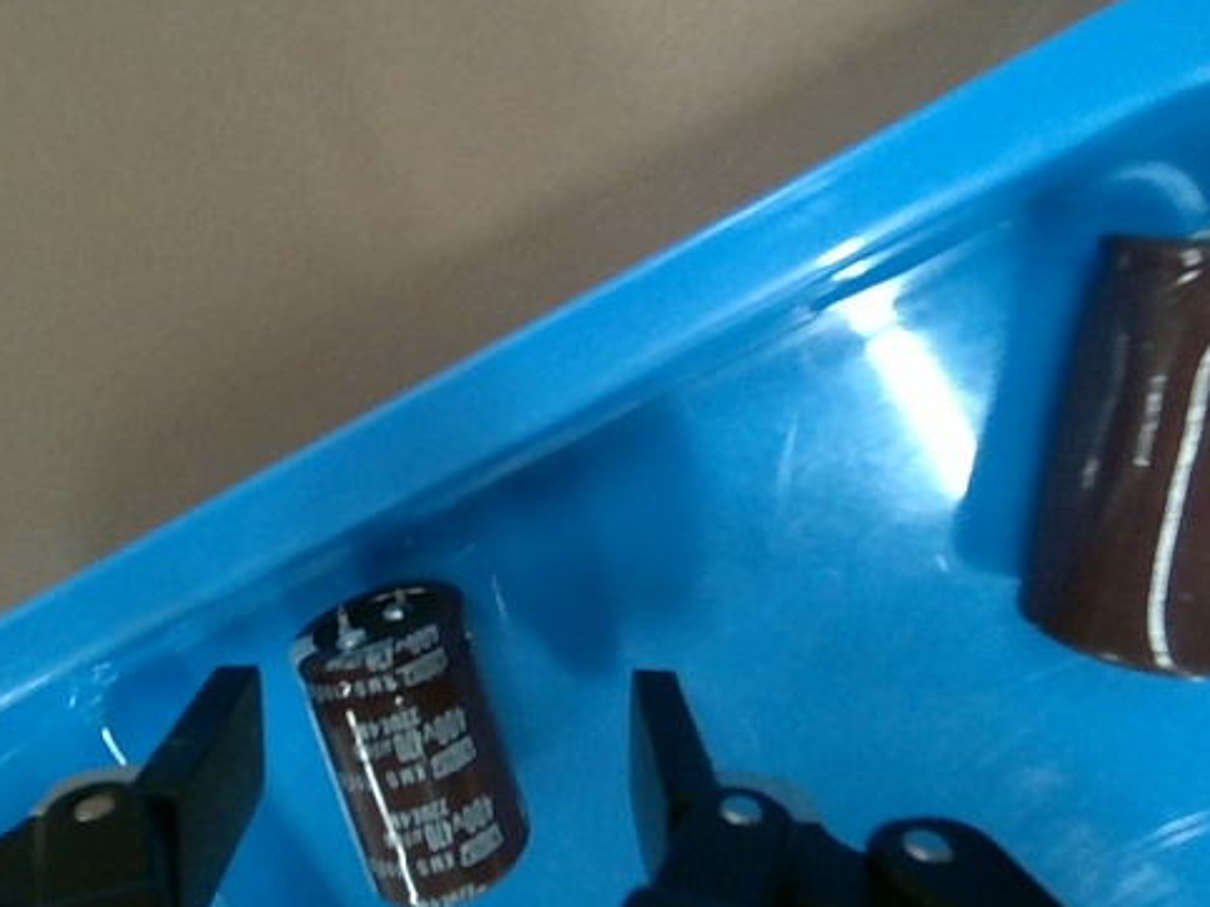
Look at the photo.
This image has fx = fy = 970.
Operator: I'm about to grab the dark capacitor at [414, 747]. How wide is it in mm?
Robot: 27 mm.
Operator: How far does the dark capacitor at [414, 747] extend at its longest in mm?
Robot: 52 mm.
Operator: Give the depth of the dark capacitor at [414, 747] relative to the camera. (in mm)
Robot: 153 mm.
